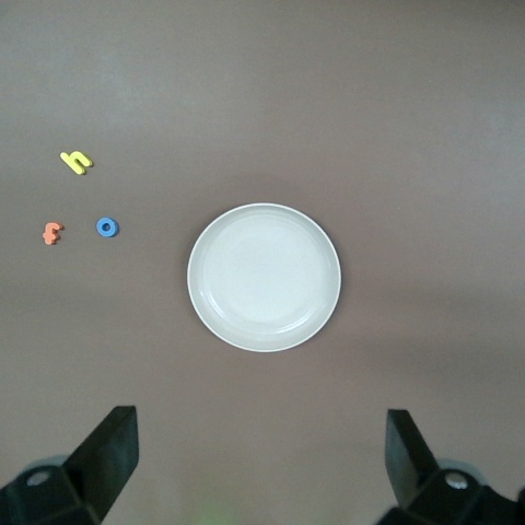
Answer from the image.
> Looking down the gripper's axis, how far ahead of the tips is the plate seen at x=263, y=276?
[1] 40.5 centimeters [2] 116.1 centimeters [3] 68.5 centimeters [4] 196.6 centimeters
1
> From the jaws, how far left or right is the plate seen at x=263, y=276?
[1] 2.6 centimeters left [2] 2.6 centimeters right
1
